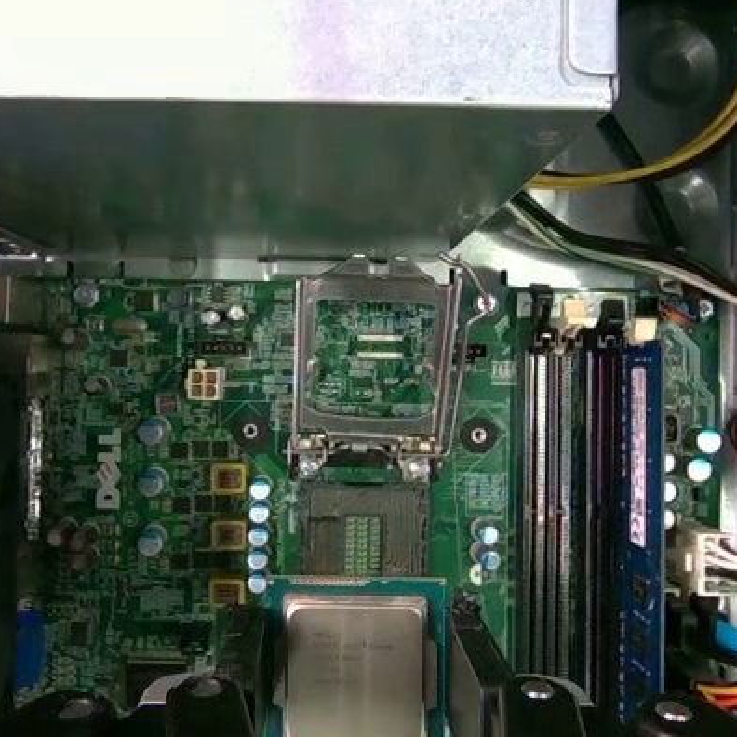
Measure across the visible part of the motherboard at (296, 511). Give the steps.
Physical size ≈ 19.5 cm
Endpoints: (38, 491), (660, 541)
Size in the image = √((660 - 38)² + (541 - 491)²) = 624 px
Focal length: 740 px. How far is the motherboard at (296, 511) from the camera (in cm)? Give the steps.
Depth = focal length · physical size / size in the image = 740 · 19.5 / 624 = 23.1 cm
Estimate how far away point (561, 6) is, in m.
0.104
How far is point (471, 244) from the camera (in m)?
0.256
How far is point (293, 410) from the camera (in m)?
0.238
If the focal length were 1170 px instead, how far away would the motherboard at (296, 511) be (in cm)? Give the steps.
Depth = focal length · physical size / size in the image = 1170 · 19.5 / 624 = 36.6 cm
